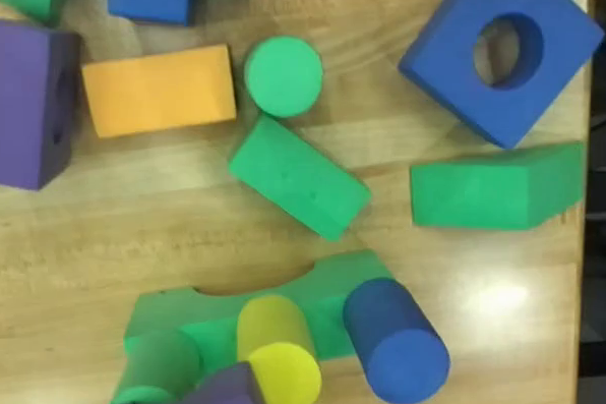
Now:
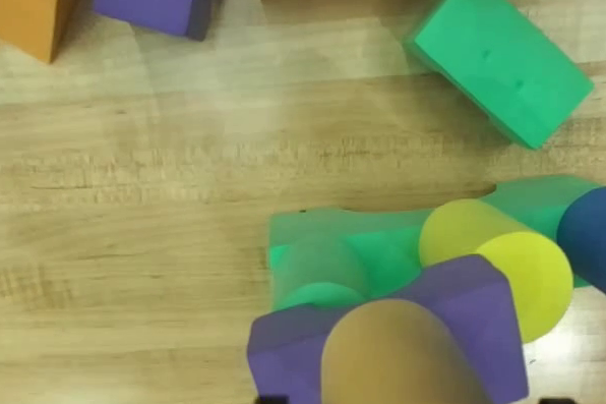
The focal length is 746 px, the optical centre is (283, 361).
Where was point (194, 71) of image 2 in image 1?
[63, 190]
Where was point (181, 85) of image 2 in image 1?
[53, 201]
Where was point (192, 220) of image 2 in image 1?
[74, 303]
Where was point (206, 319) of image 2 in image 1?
[95, 379]
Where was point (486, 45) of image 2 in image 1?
[283, 168]
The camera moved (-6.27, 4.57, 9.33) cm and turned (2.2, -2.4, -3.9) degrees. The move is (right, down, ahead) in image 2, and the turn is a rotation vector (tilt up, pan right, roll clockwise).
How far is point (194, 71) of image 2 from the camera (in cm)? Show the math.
Same point in image 1: (63, 190)
Lens distortion: small
Corrected for the turn = (63, 190) rotated by (-2.2, 2.4, 3.9) degrees = (109, 208)
Disparity in y = 208 - 71 = 137 px
Pixels from centre = 208 - 361 = -153 px
Depth = (focal length * move down - pixels from centre * move ahead) / disparity = (746 * 4.57 - (-153) * 9.33) / 137 = (3409.22 - (-1427.49)) / 137 = 4836.71 / 137 = 35.3 cm
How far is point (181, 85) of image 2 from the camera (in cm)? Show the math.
Same point in image 1: (53, 201)
Lens distortion: small
Corrected for the turn = (53, 201) rotated by (-2.2, 2.4, 3.9) degrees = (99, 219)
Disparity in y = 219 - 85 = 134 px
Pixels from centre = 219 - 361 = -142 px
Depth = (focal length * move down - pixels from centre * move ahead) / disparity = (746 * 4.57 - (-142) * 9.33) / 134 = (3409.22 - (-1324.86)) / 134 = 4734.08 / 134 = 35.3 cm
